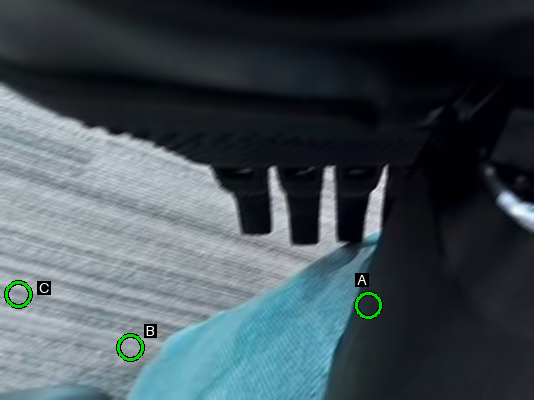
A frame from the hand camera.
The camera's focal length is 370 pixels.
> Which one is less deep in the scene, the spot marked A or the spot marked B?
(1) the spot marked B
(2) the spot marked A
(2)
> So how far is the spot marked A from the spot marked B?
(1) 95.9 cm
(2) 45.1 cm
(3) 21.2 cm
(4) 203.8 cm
(2)
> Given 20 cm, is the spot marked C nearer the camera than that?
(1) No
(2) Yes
(1)
